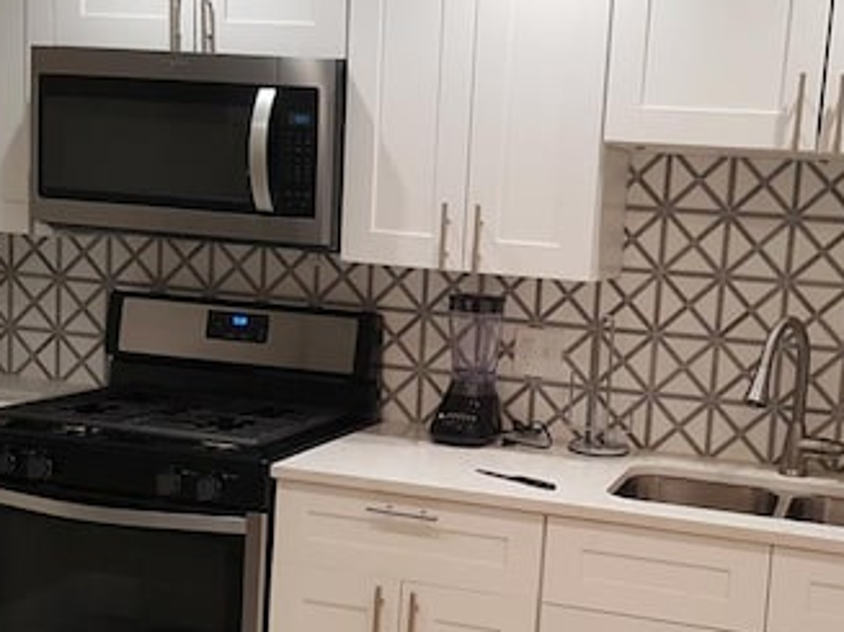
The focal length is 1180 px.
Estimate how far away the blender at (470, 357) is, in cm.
295.9
